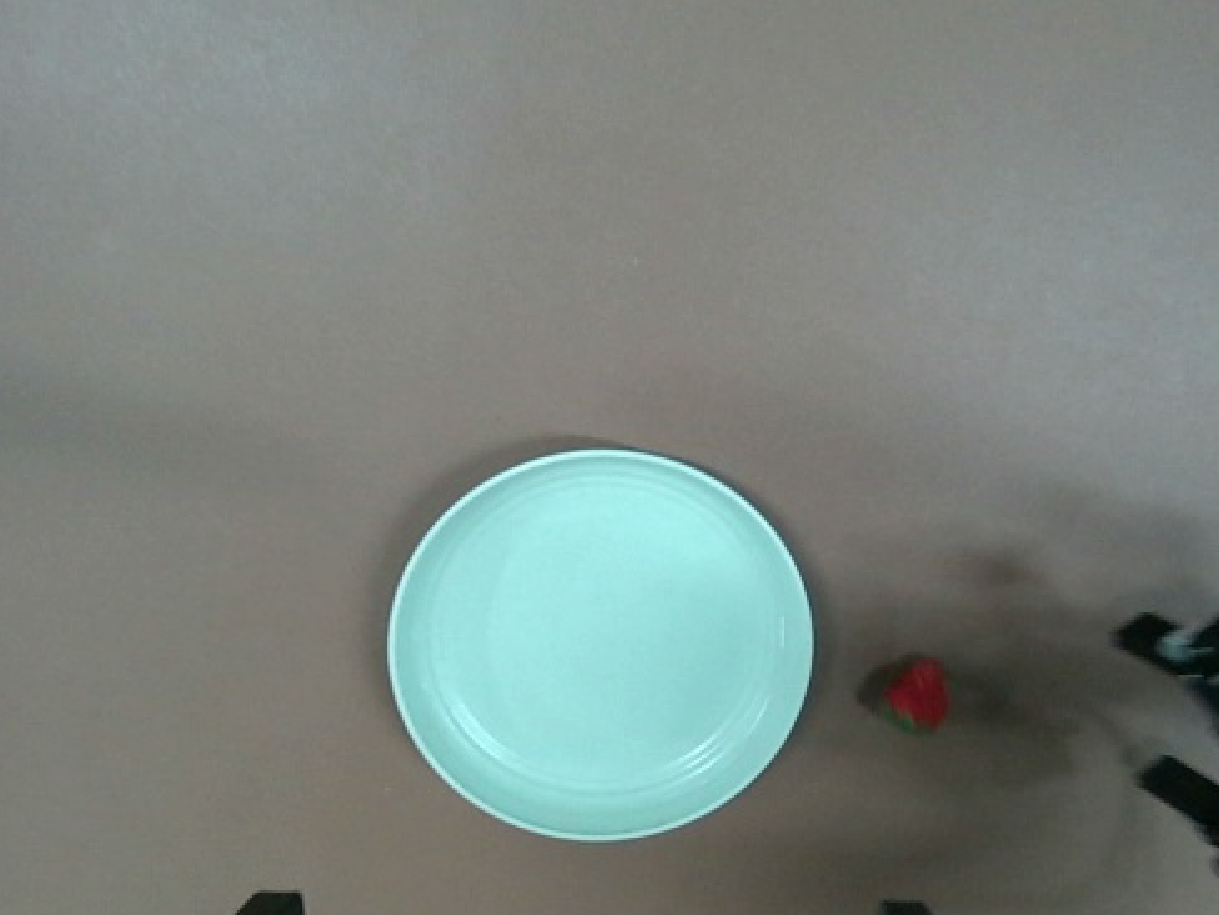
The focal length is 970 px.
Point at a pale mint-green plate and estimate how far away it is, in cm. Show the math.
Pixel: (603, 613)
Opposite edges: (388, 645), (813, 645)
Size in the image = 813 − 388 = 425 px
Actual size ≈ 19.9 cm
Distance from the camera = focal length × actual size / size in the image = 970 × 19.9 / 425 = 45.4 cm
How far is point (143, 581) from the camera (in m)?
0.457
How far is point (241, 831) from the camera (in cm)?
50.4
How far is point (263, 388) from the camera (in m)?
0.432
